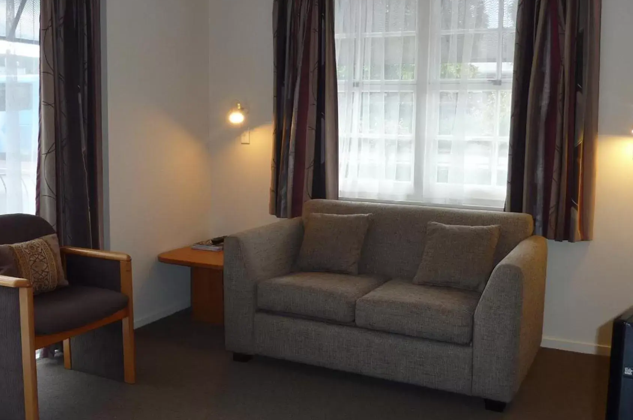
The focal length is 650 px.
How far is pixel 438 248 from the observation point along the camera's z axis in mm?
3765

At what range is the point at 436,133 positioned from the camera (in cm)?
434

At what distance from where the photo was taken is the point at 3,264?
126 inches

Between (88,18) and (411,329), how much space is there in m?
2.60

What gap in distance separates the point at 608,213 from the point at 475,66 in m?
1.23

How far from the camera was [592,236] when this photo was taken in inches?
158

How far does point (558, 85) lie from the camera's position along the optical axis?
12.8 feet

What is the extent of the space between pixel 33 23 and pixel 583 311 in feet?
12.1

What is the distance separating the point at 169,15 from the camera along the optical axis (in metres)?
4.61

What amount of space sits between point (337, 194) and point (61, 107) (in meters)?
1.89

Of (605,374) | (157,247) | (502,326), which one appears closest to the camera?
(502,326)

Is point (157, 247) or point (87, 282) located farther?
point (157, 247)

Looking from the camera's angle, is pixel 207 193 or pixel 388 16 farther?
pixel 207 193

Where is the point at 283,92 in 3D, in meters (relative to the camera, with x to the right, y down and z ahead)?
(-0.23, -0.84, 4.67)

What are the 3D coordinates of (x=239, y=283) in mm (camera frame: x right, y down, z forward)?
(-442, 418, 3776)

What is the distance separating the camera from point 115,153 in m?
4.22

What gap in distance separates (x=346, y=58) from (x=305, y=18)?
15.6 inches

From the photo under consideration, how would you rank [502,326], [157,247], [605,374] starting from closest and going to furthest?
[502,326] < [605,374] < [157,247]

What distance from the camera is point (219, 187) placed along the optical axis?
5.18m

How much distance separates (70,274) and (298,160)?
173 cm

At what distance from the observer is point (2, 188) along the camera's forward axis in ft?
11.8

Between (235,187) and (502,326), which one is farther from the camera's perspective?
(235,187)

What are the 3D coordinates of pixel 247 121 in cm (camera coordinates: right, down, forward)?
(-52, -67, 496)
